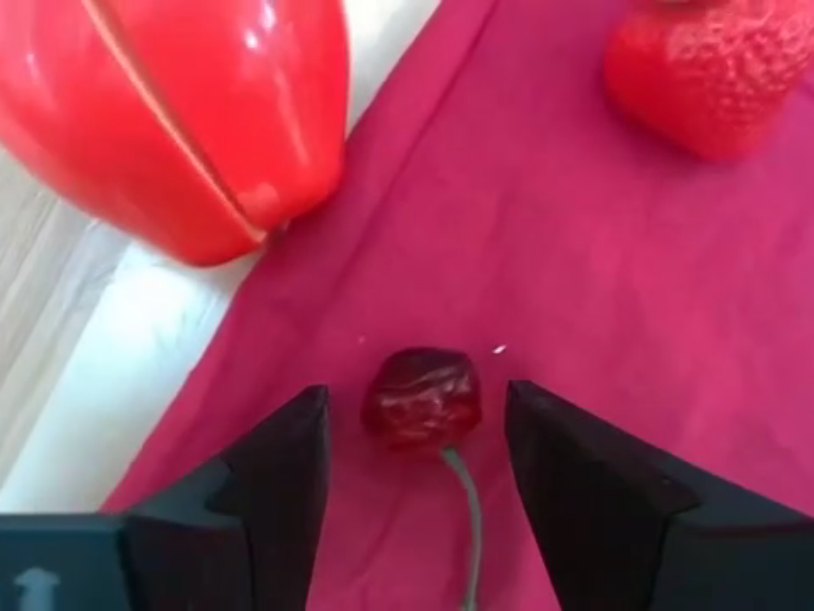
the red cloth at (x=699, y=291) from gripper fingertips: 0.073m.
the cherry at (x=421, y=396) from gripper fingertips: 0.003m.
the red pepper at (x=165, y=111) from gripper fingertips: 0.069m.
